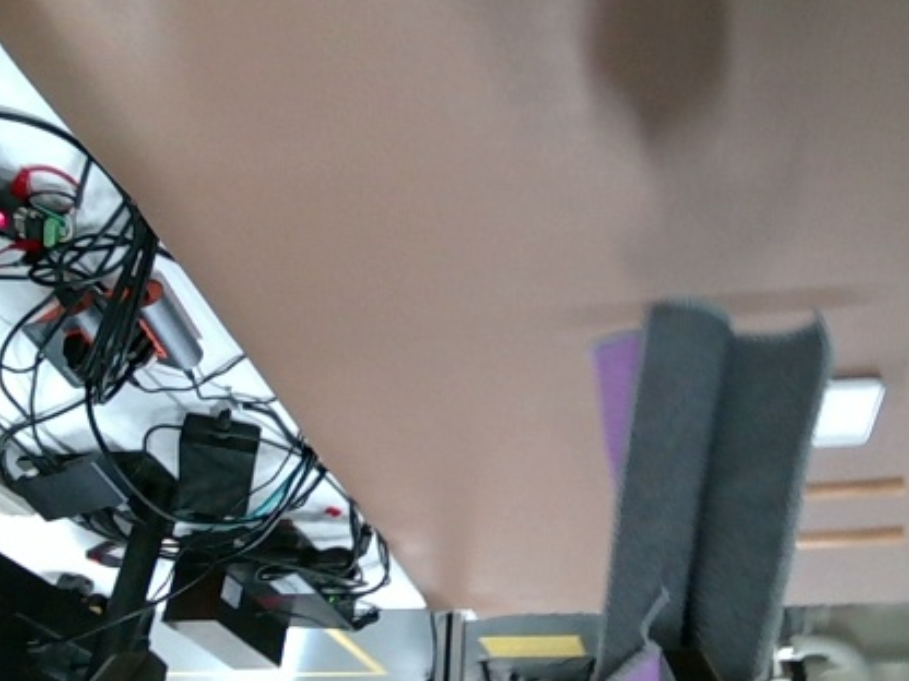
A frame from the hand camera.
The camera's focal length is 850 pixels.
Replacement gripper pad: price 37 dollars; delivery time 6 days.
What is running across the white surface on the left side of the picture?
It is a tangle of cables.
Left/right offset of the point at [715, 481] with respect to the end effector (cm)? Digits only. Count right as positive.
9.8
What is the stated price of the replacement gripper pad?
The stated price is 37 dollars.
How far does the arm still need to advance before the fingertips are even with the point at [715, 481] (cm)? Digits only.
13.1
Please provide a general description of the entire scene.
The photograph shows a largely empty brown surface, with a grey, fabric-like pair of gripper fingers extending into view at the lower right. To the left, a white surface holds a dense tangle of black cables and electronic devices. A pale, rounded object and two slender brown sticks are visible near the right edge.
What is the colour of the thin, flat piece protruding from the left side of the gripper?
Purple.
